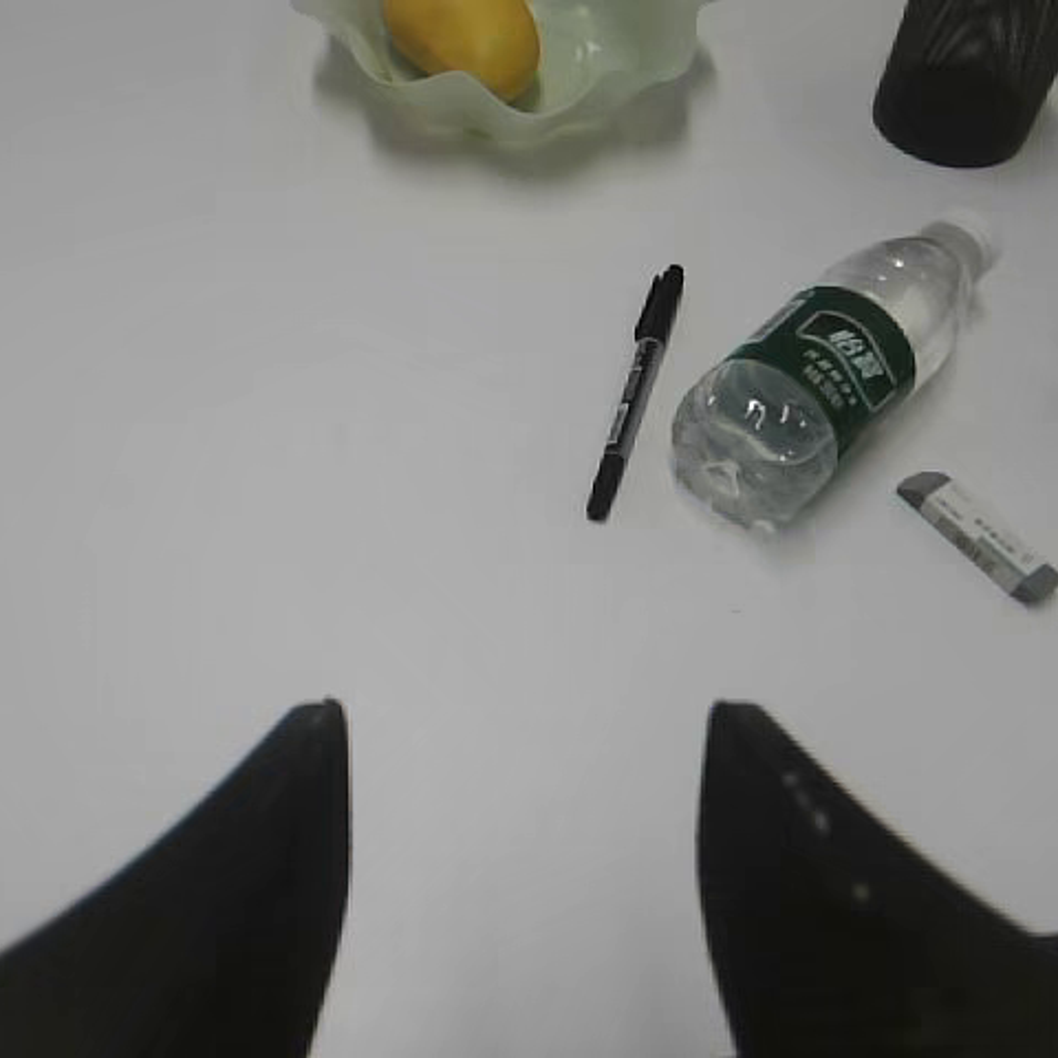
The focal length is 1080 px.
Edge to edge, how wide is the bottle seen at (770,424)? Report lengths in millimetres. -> 52 millimetres, roughly.
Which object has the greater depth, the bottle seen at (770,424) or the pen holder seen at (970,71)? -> The farther one is the pen holder.
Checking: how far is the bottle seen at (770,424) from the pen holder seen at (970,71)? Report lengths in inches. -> That's roughly 9.6 inches.
